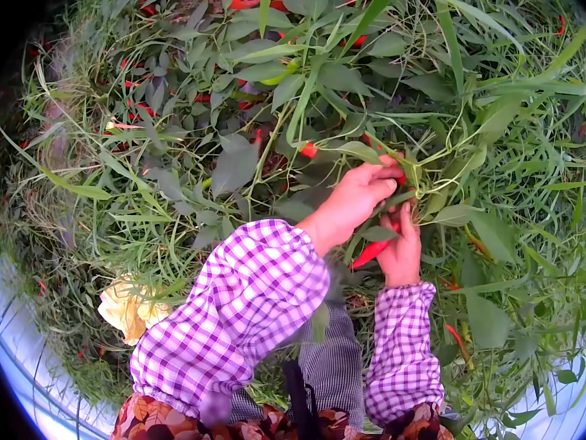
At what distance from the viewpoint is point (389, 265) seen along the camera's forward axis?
324 millimetres

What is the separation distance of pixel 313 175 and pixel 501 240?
335mm

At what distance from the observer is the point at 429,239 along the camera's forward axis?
41.0cm

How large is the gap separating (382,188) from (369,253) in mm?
135

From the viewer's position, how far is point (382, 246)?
339 mm

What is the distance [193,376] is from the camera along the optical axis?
0.451ft

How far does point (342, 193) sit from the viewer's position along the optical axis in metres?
0.239

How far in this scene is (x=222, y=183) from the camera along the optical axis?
0.880ft

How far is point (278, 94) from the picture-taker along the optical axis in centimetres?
24.5

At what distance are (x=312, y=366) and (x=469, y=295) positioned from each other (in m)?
0.429

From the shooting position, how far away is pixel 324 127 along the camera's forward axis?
15.45 inches

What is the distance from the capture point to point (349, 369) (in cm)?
43.1

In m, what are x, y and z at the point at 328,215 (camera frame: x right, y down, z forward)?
(0.037, -0.005, 0.231)

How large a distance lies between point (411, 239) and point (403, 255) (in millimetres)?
26

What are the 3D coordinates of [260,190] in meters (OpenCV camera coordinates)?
(-0.075, -0.068, 0.509)

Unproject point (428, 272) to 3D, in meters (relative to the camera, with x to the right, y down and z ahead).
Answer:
(0.301, 0.118, 0.426)

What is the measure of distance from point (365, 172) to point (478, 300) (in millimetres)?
198
